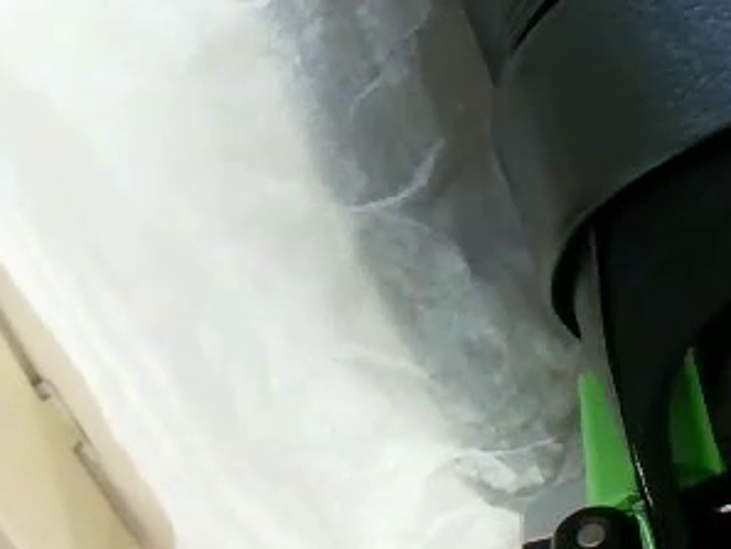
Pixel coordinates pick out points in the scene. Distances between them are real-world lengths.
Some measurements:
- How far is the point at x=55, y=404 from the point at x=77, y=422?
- Around 11 millimetres.
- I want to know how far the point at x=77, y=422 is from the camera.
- It's about 333 millimetres away.
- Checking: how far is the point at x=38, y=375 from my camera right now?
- Roughly 325 millimetres from the viewpoint.
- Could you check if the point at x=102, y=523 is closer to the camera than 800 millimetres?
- Yes
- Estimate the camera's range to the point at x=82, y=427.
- It's about 333 millimetres away.
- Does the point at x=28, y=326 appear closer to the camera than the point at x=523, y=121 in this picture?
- No
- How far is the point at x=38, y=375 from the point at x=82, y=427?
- About 26 millimetres apart.
